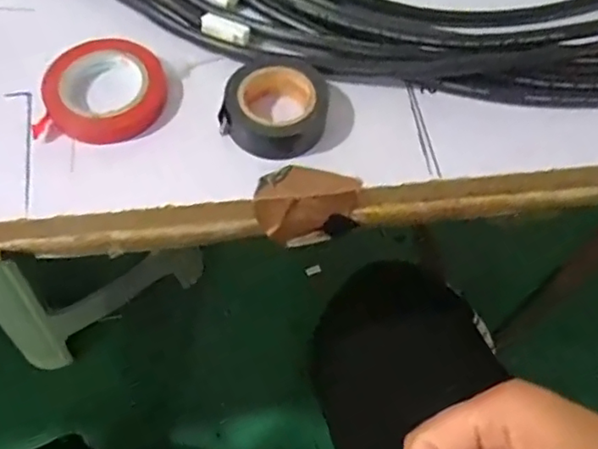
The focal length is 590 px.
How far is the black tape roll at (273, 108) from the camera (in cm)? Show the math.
Endpoints: (220, 107), (328, 107)
Real span ~ 5.3 cm
Apparent span = 328 - 220 = 108 px
Distance from the camera = focal length * real span / apparent span = 590 * 5.3 / 108 = 29.0 cm
